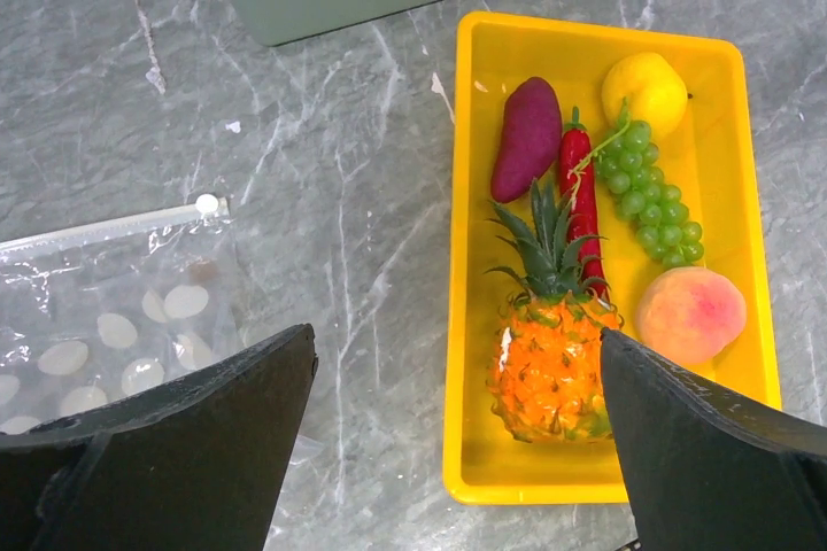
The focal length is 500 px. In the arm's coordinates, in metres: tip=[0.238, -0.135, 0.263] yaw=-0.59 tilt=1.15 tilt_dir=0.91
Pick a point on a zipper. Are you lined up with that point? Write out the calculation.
Zipper: pixel (105, 227)
Spot straight below the gripper: (418, 382)
Gap right in the picture ~ -0.248 m
Gap up in the picture ~ 0.112 m
Picture right, in the arm's axes = (cos(yaw), sin(yaw)) = (cos(-0.59), sin(-0.59)) = (0.831, -0.556)
Picture up, in the arm's axes = (-sin(yaw), cos(yaw)) = (0.556, 0.831)
Move = gap right * picture right + gap up * picture up = -0.248 * (0.831, -0.556) + 0.112 * (0.556, 0.831) = (-0.144, 0.231) m
New position = tip + move = (0.238, -0.135) + (-0.144, 0.231) = (0.094, 0.096) m
Distance to move = sqrt((-0.144)**2 + 0.231**2) = 0.272 m
Lined up (within 0.02 m)? 0.272 >= 0.02, so no
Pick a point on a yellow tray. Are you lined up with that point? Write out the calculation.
Yellow tray: pixel (750, 230)
Spot straight below the gripper: (418, 382)
Gap right in the picture ~ 0.252 m
Gap up in the picture ~ 0.118 m
Picture right, in the arm's axes = (cos(yaw), sin(yaw)) = (cos(-0.59), sin(-0.59)) = (0.831, -0.556)
Picture up, in the arm's axes = (-sin(yaw), cos(yaw)) = (0.556, 0.831)
Move = gap right * picture right + gap up * picture up = 0.252 * (0.831, -0.556) + 0.118 * (0.556, 0.831) = (0.275, -0.042) m
New position = tip + move = (0.238, -0.135) + (0.275, -0.042) = (0.513, -0.177) m
Distance to move = sqrt(0.275**2 + (-0.042)**2) = 0.278 m
Lined up (within 0.02 m)? 0.278 >= 0.02, so no
